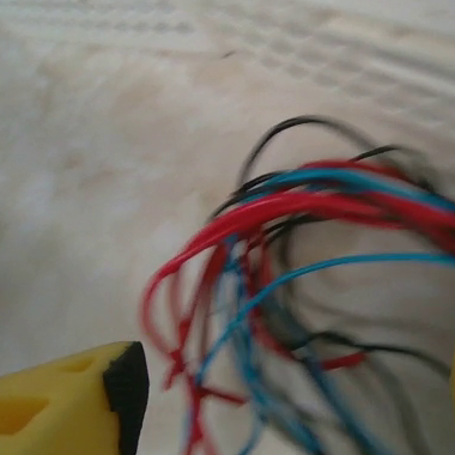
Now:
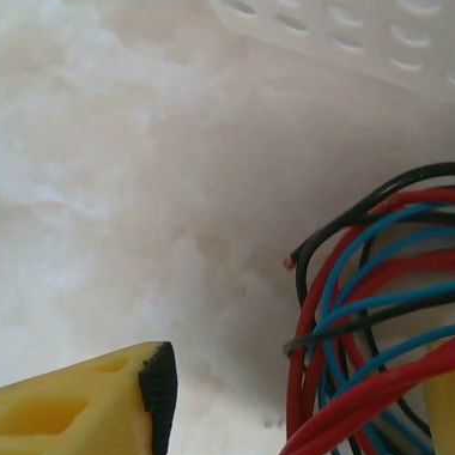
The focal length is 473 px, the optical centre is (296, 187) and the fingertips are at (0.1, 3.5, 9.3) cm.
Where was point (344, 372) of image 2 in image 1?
[250, 293]
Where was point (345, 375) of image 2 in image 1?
[250, 295]
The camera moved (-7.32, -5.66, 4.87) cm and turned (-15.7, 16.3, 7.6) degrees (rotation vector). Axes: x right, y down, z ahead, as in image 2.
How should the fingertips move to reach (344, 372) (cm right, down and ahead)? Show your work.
In image 1: (250, 293)
Lens distortion: small
With the camera's turn undone = (250, 293) rotated by (15.7, -16.3, -7.6) degrees = (116, 178)
Disparity in x = 116 - 344 = -228 px
Pixels from centre = 116 - 296 = -180 px
Depth = (focal length * move right - pixels from centre * move ahead) / disparity = (473 * (-7.32) - (-180) * 4.87) / (-228) = (-3462.36 - (-876.6)) / (-228) = -2585.76 / (-228) = 11.3 cm
Right of the camera = (x - centre x) * depth / focal length = (344 - 296) * 11.3 / 473 = 1.1 cm
Down from the camera = (y - centre y) * depth / focal length = (372 - 187) * 11.3 / 473 = 4.4 cm
From the fingertips = (right, down, depth) - fingertips = (1.1, 4.4, 11.3) - (0.1, 3.5, 9.3) = (1.0, 0.9, 2.0) cm
If I closed now, would that point be between the fingertips? maybe
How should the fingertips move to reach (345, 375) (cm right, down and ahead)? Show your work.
In image 1: (250, 295)
Lens distortion: small
With the camera's turn undone = (250, 295) rotated by (15.7, -16.3, -7.6) degrees = (116, 180)
Disparity in x = 116 - 345 = -229 px
Pixels from centre = 116 - 296 = -180 px
Depth = (focal length * move right - pixels from centre * move ahead) / disparity = (473 * (-7.32) - (-180) * 4.87) / (-229) = (-3462.36 - (-876.6)) / (-229) = -2585.76 / (-229) = 11.3 cm
Right of the camera = (x - centre x) * depth / focal length = (345 - 296) * 11.3 / 473 = 1.2 cm
Down from the camera = (y - centre y) * depth / focal length = (375 - 187) * 11.3 / 473 = 4.5 cm
From the fingertips = (right, down, depth) - fingertips = (1.2, 4.5, 11.3) - (0.1, 3.5, 9.3) = (1.1, 1.0, 2.0) cm
If I closed now, would that point be between the fingertips? maybe
